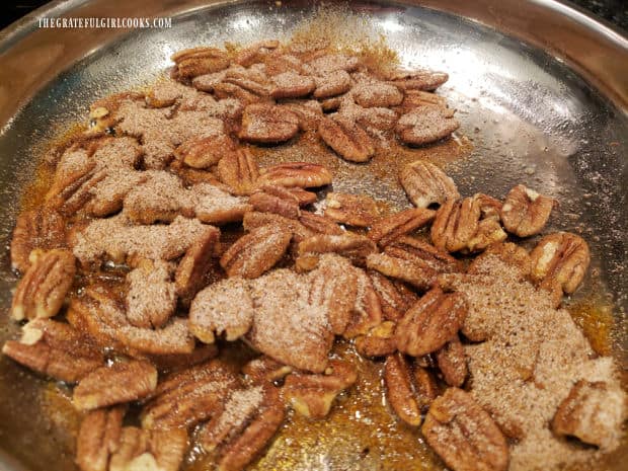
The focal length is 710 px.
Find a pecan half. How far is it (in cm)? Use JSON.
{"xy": [122, 331], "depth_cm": 19.9}
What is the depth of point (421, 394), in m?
0.201
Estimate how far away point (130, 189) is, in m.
0.238
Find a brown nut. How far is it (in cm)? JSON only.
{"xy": [188, 396], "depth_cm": 19.5}
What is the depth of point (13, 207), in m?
0.242
